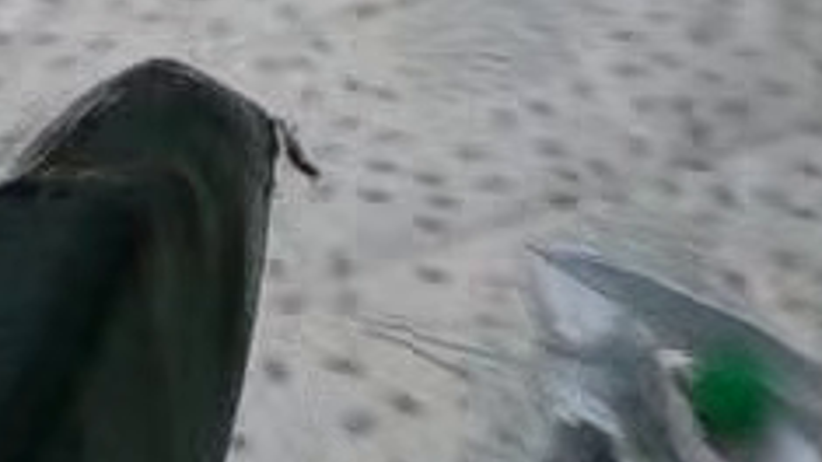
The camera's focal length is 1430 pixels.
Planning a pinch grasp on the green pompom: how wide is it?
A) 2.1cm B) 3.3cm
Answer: A)
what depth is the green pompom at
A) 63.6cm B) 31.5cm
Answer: B)
